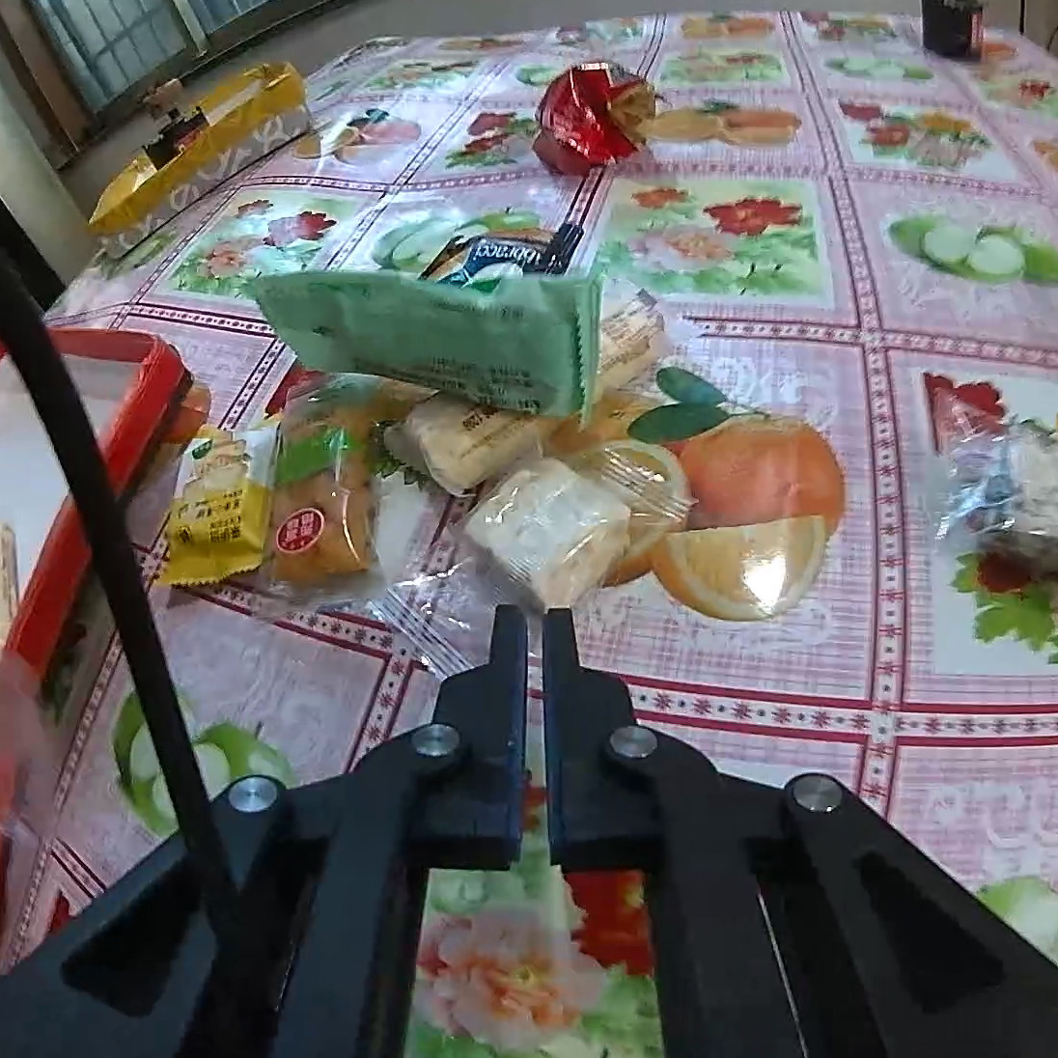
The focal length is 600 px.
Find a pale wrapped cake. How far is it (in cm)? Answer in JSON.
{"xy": [550, 532], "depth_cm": 14.6}
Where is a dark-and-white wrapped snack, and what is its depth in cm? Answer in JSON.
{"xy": [1033, 503], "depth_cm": 10.6}
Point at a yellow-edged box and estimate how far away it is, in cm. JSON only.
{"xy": [203, 146], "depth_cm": 31.5}
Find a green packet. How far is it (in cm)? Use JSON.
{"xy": [434, 339], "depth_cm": 16.1}
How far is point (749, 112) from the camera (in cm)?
28.6
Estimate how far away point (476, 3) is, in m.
0.957
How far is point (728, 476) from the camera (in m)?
0.157
